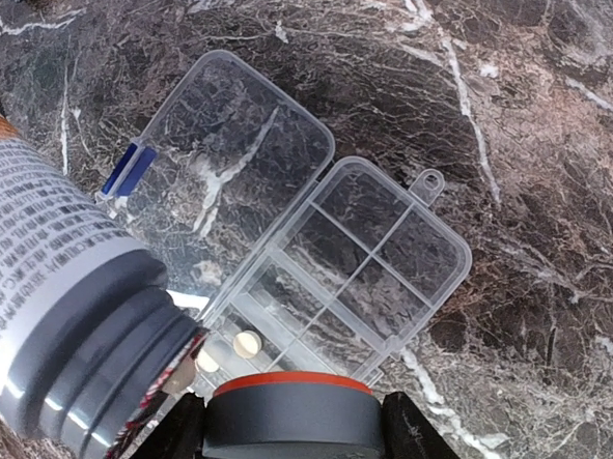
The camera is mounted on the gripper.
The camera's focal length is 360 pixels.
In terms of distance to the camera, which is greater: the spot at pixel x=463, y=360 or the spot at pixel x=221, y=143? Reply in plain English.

Of the spot at pixel x=463, y=360 and the spot at pixel x=221, y=143, the one farther from the camera is the spot at pixel x=221, y=143.

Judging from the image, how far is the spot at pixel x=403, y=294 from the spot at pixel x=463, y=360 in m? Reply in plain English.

Going straight from the spot at pixel x=403, y=294 to the spot at pixel x=463, y=360 covers 0.039 meters.

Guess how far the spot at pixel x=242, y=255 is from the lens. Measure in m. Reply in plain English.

The camera sees the spot at pixel x=242, y=255 at a depth of 0.158 meters.

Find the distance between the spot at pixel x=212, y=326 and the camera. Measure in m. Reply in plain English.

The distance between the lens and the spot at pixel x=212, y=326 is 0.159 meters.

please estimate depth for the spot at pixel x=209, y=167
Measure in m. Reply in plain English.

The estimated depth of the spot at pixel x=209, y=167 from the camera is 0.164 meters.

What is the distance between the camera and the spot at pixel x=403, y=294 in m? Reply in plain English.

The estimated depth of the spot at pixel x=403, y=294 from the camera is 0.141 meters.

